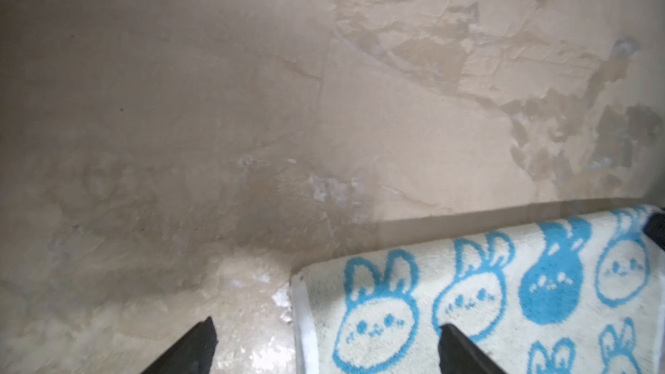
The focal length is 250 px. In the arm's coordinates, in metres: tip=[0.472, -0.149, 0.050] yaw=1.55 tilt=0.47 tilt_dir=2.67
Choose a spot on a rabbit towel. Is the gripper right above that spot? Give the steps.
Rabbit towel: pixel (556, 293)
Where the gripper would land: (314, 312)
Offset right in the picture: about 0.154 m
Offset up in the picture: about -0.008 m (measured parallel to the ground, though from here the point appears above the landing spot)
Picture right, in the arm's axes = (cos(yaw), sin(yaw)) = (cos(1.55), sin(1.55)) = (0.021, 1.000)
Picture up, in the arm's axes = (-sin(yaw), cos(yaw)) = (-1.000, 0.021)
Move = offset right * picture right + offset up * picture up = 0.154 * (0.021, 1.000) + (-0.008) * (-1.000, 0.021) = (0.011, 0.154) m
Goal = tip + move = (0.472, -0.149) + (0.011, 0.154) = (0.483, 0.005) m
Length of the move = sqrt(0.011^2 + 0.154^2) = 0.154 m
Lined up (within 0.02 m)? 0.154 >= 0.02, so no
